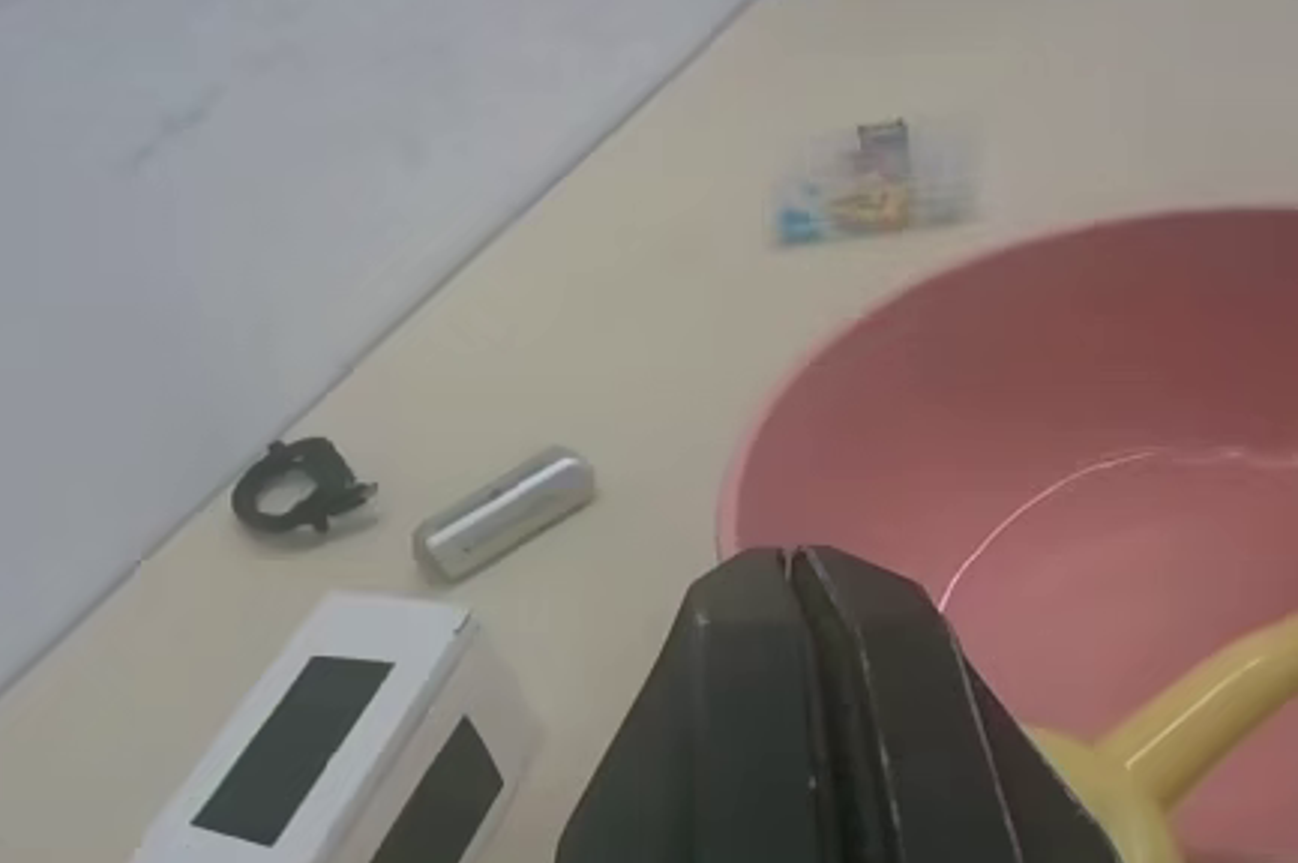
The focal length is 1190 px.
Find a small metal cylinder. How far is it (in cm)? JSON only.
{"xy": [502, 516], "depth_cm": 44.8}
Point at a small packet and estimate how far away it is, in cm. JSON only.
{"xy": [882, 172], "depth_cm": 59.5}
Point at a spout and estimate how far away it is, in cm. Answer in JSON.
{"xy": [1224, 693], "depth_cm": 14.0}
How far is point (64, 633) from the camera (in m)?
0.525
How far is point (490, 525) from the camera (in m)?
0.447
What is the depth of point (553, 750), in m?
0.379
